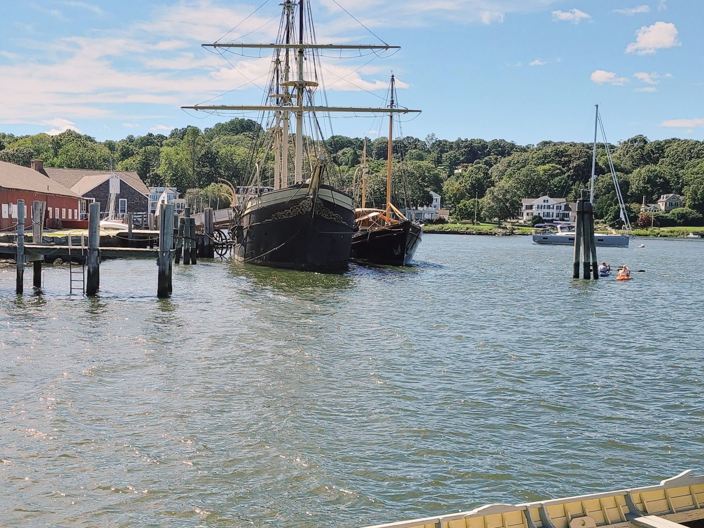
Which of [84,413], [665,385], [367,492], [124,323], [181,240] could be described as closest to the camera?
[367,492]

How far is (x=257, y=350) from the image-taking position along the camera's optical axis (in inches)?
965

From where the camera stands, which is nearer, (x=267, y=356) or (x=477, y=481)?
(x=477, y=481)

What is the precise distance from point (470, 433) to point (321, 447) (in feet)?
10.8

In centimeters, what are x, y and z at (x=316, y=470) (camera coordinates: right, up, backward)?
(-61, -350, -1355)

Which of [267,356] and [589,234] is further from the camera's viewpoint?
[589,234]

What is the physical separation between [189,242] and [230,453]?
132 feet

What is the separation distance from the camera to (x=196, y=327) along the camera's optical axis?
2816cm

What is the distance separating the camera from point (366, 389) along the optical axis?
2016 cm

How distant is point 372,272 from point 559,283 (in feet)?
42.2

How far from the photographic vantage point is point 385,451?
48.8 ft

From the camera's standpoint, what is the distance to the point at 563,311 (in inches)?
1561

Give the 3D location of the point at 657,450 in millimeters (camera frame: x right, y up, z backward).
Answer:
(5712, -3555, -15931)

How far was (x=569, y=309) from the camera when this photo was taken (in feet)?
133

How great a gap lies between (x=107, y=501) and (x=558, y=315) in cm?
2961

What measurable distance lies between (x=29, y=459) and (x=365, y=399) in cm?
841

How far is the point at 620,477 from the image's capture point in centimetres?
1411

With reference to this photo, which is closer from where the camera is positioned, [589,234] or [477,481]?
[477,481]

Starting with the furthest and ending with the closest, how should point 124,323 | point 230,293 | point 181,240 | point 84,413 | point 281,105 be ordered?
1. point 281,105
2. point 181,240
3. point 230,293
4. point 124,323
5. point 84,413

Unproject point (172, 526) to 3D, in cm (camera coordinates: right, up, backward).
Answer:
(-245, -360, -1068)

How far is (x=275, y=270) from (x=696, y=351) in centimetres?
3157

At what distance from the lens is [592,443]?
16108 millimetres

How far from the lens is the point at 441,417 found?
17.5 metres
